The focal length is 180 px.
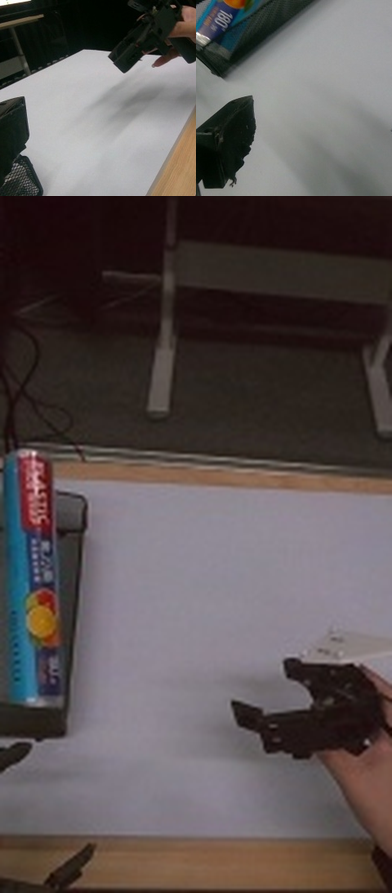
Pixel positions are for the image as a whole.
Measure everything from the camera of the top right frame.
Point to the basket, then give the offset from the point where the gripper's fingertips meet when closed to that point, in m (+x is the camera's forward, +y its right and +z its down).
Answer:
[261,31], offset (0.181, -0.071, -0.117)

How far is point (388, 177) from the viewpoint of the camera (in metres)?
0.156

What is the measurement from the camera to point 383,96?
0.201 meters

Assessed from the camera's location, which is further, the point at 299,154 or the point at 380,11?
the point at 380,11

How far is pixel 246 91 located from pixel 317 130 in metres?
0.118

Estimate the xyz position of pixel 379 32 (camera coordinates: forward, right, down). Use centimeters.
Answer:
(25.9, 12.9, -9.8)

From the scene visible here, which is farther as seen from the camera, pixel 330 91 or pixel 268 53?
pixel 268 53

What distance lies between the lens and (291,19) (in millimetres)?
325

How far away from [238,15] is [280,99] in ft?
0.417

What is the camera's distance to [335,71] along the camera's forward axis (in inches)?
9.38

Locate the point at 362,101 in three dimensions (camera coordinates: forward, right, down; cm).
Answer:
(20.4, 8.1, 0.4)

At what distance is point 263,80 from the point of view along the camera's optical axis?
0.260 metres

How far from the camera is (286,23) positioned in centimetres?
32.3

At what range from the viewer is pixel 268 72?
0.877 ft

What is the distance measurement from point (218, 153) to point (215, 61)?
0.217 metres

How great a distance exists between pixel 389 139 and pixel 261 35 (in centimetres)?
24.4

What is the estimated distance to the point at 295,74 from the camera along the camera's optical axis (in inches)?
9.93
